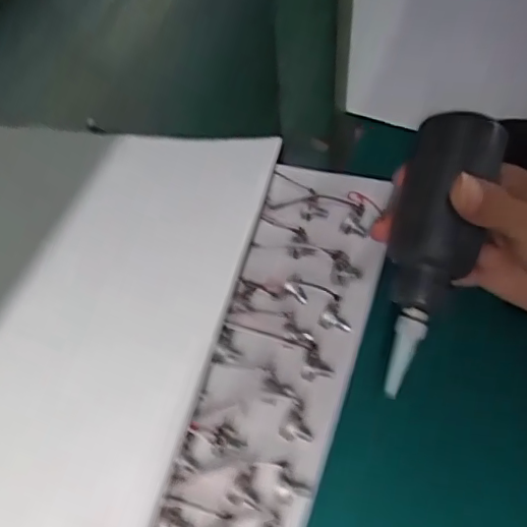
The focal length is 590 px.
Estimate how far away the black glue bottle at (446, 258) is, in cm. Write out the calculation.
Edge pixels: (457, 111), (394, 398)
Actual span ≈ 15.1 cm
Apparent span = √((457 − 394)² + (398 − 111)²) = 294 px
Depth = focal length × actual span / apparent span = 590 × 15.1 / 294 = 30.3 cm
